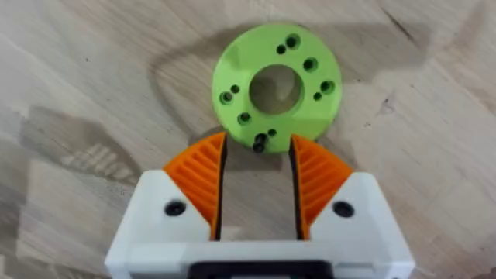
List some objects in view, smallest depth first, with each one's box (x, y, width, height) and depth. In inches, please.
black screw: [332, 201, 22, 17], 4.4 in
black screw: [164, 200, 22, 17], 4.5 in
green plastic ring: [212, 24, 130, 129], 7.4 in
black screw: [253, 133, 15, 20], 7.9 in

